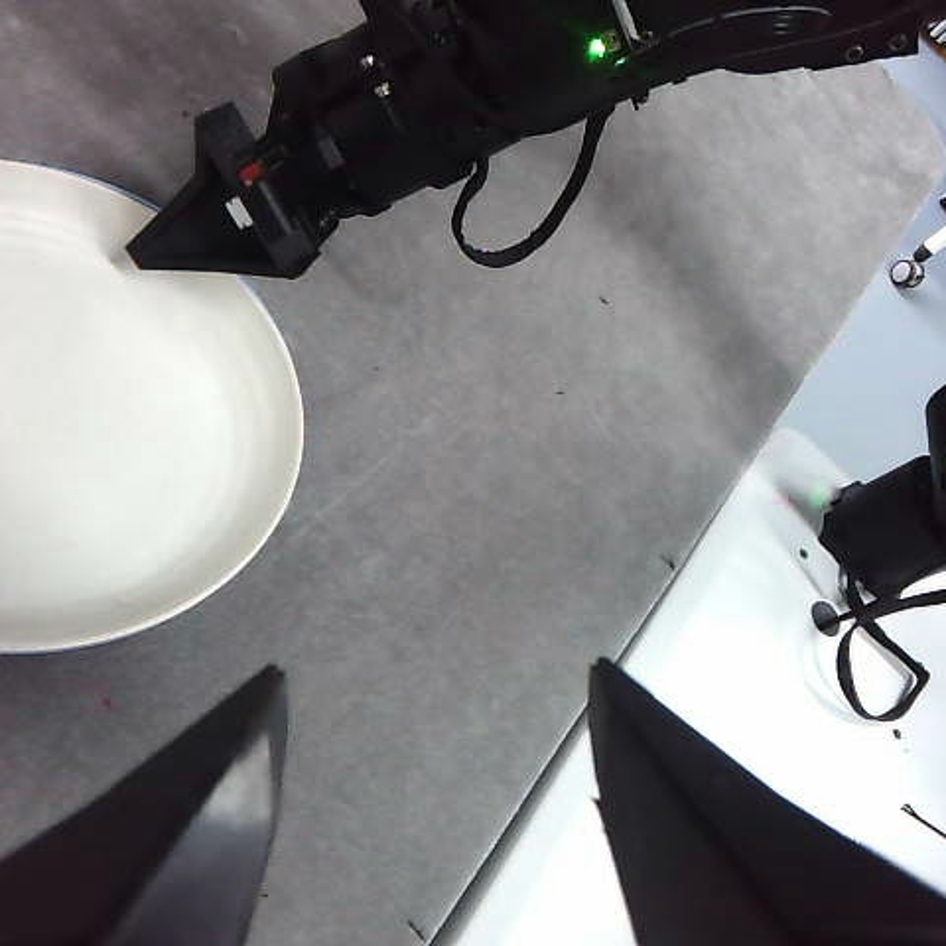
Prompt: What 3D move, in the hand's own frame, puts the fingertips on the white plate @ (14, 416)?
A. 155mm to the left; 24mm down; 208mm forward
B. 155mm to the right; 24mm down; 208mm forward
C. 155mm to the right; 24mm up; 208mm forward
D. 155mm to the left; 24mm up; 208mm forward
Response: A

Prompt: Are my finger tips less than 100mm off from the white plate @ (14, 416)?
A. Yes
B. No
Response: B

